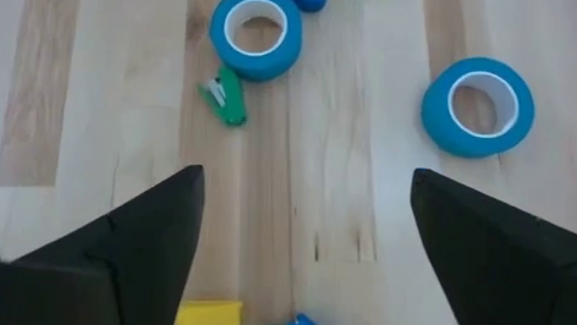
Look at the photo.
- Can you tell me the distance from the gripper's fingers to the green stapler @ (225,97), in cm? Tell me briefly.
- Roughly 16.5 cm.
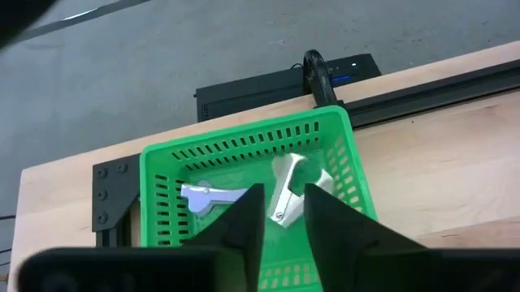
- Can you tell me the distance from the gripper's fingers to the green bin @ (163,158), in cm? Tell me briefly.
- Roughly 12.7 cm.
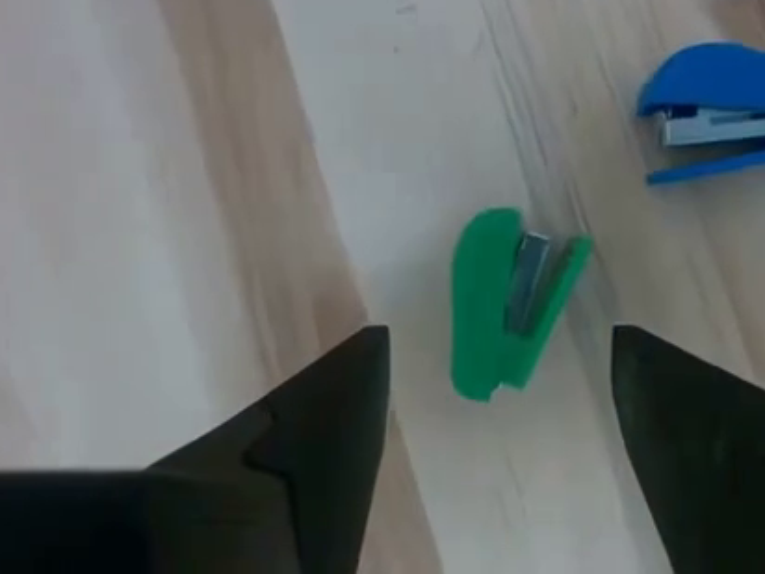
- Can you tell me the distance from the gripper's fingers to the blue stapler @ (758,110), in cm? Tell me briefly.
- Roughly 6.5 cm.
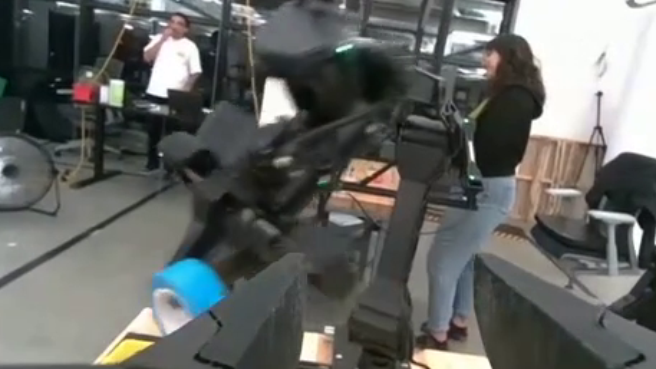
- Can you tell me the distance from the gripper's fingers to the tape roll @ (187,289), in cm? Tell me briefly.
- Roughly 23.2 cm.
